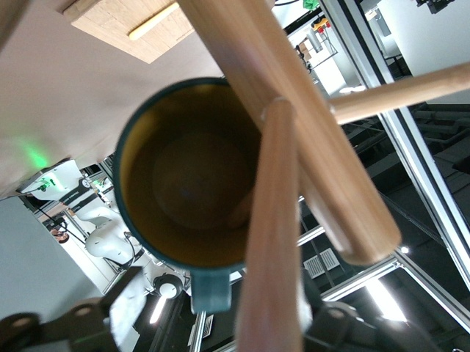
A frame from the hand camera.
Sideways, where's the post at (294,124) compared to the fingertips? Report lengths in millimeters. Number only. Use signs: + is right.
+28
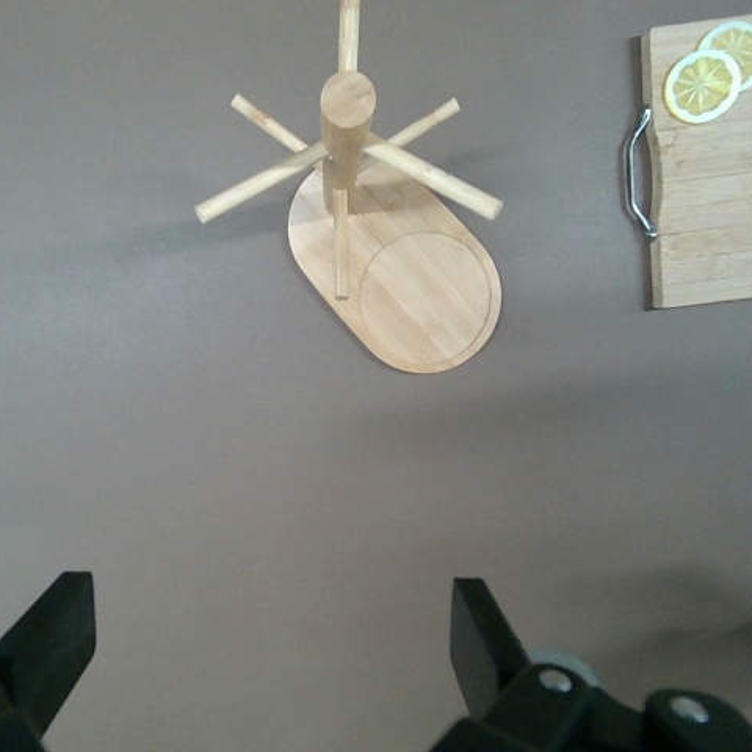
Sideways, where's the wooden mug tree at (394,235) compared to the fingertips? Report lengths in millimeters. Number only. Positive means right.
+84
